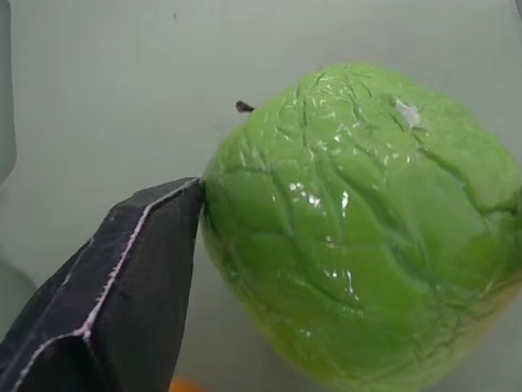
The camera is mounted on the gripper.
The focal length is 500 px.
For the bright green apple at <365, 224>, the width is 6 cm.
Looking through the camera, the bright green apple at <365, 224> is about 8 cm away.
